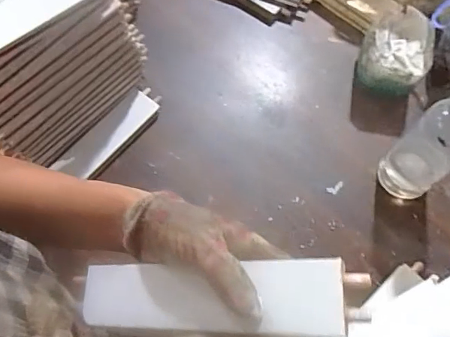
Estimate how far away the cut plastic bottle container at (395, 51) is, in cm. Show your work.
Endpoints: (403, 7), (403, 95)
True size ≈ 12.3 cm
Apparent size = 95 - 7 = 88 px
Focal length ≈ 460 px
Depth = focal length · true size / apparent size = 460 · 12.3 / 88 = 64.3 cm
